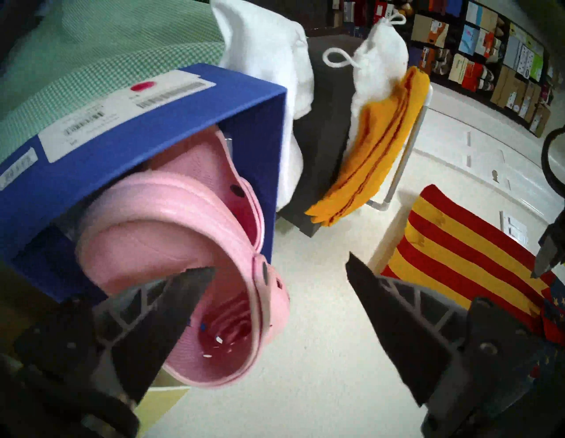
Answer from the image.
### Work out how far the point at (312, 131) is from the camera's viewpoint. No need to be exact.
About 25 centimetres from the camera.

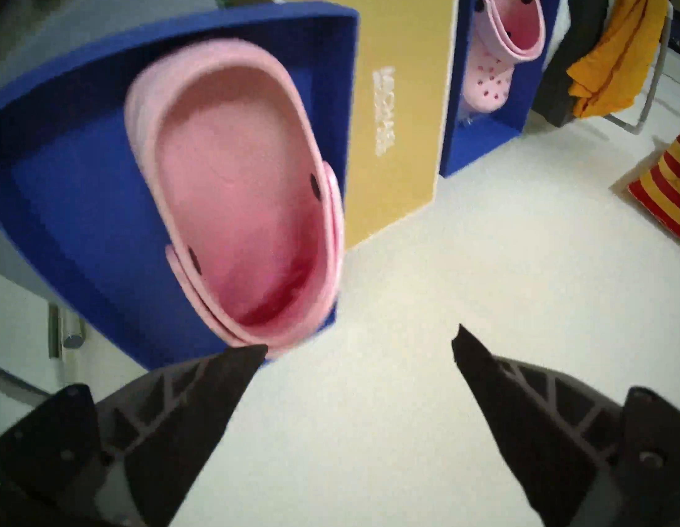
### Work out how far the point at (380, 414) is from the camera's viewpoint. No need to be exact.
About 29 centimetres from the camera.

